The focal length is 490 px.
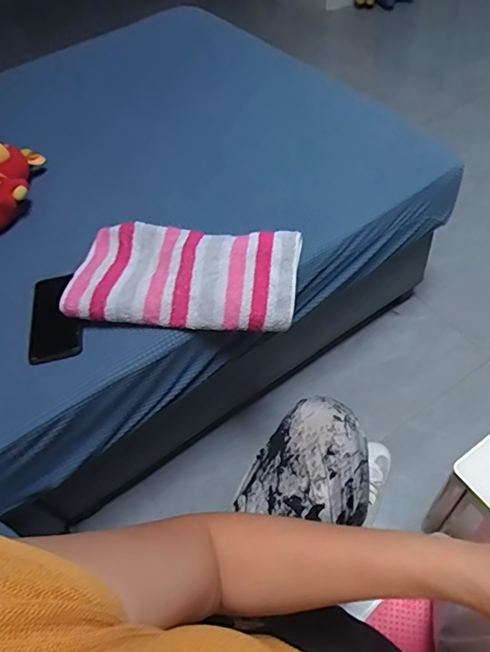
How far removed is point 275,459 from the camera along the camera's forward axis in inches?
22.01

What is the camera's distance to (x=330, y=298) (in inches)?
36.22

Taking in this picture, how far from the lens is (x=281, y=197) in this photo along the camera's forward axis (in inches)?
53.34

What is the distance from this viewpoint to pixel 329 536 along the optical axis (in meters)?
0.358

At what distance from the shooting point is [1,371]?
72.4cm

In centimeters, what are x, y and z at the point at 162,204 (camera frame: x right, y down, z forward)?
(-19.4, -29.1, 120.7)

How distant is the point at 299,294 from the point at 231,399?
0.291m

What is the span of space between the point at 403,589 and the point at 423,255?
2.897 feet

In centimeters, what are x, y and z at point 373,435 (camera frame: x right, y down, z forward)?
(27.9, 23.6, 103.6)

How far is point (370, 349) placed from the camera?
1167mm

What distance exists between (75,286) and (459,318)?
915mm

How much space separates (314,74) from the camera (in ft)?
4.135

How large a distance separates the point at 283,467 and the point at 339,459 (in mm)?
64

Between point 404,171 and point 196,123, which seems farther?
point 196,123

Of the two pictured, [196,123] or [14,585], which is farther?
[196,123]

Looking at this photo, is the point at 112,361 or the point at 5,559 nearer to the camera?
the point at 5,559

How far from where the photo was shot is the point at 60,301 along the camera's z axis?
2.399ft

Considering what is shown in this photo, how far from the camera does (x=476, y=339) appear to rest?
115.8 cm

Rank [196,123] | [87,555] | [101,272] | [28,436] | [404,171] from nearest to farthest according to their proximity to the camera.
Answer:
[87,555] → [28,436] → [101,272] → [404,171] → [196,123]

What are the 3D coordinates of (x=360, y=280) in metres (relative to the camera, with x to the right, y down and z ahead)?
(0.228, -0.088, 0.957)

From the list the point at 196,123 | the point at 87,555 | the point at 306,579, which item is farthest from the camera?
the point at 196,123

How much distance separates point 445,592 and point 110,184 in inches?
40.95

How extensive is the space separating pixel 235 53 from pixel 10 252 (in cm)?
75.5
